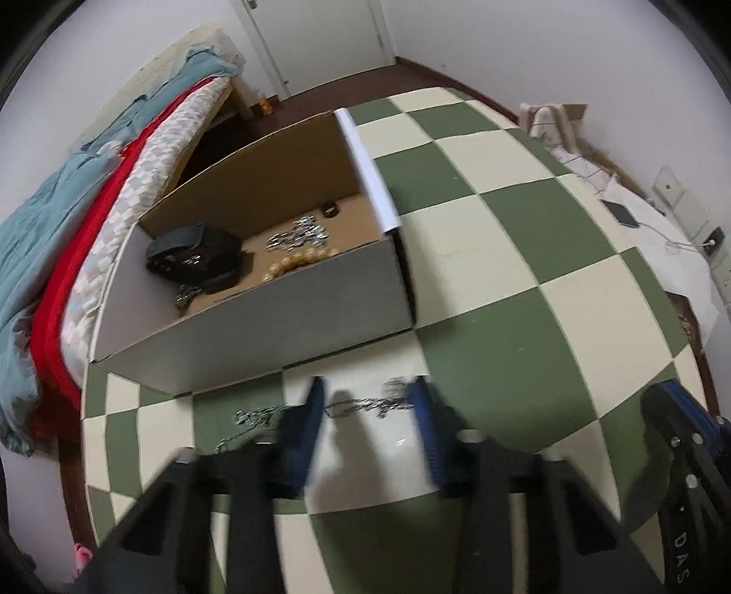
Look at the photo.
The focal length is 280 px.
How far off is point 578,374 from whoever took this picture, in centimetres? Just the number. 10.7
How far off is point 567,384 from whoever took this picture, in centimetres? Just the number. 10.7
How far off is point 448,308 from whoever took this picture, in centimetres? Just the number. 14.0
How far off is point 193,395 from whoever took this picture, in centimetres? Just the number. 15.3
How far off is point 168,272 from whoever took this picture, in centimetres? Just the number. 16.5
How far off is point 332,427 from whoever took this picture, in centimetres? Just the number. 12.7
